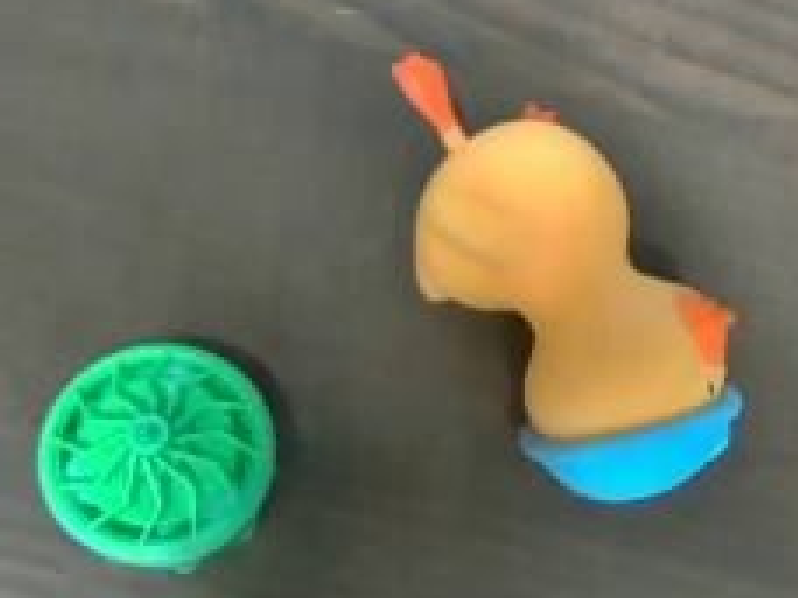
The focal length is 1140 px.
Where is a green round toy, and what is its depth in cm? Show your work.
Position in the image: (159, 449)
Opposite edges: (40, 456), (274, 456)
Size in pixels = 274 - 40 = 234 px
Real size ~ 5.1 cm
Depth = focal length * real size / size in pixels = 1140 * 5.1 / 234 = 24.8 cm
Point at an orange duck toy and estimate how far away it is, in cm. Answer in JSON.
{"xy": [526, 211], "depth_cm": 26.7}
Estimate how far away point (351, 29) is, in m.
0.328
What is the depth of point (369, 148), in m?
0.318
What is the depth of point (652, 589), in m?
0.293
